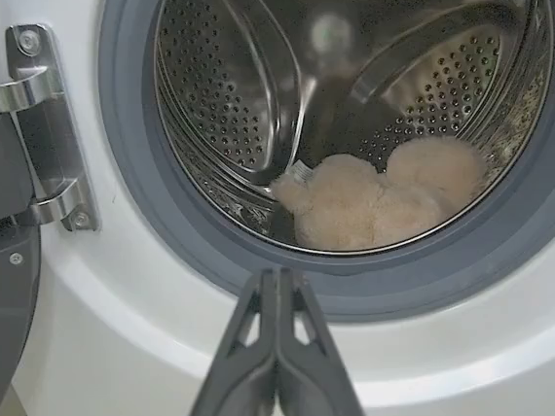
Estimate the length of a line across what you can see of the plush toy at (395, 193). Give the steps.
Real size ≈ 21.8 cm
Endpoints: (291, 213), (479, 177)
Size in pixels = √((479 - 291)² + (213 - 177)²) = 191 px
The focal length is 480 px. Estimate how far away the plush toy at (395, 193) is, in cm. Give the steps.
Depth = focal length × real size / size in pixels = 480 × 21.8 / 191 = 54.8 cm
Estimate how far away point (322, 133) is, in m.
0.707
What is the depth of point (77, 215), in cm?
35.3
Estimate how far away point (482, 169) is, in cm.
53.8
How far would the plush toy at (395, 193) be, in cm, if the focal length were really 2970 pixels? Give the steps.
Depth = focal length × real size / size in pixels = 2970 × 21.8 / 191 = 339.0 cm
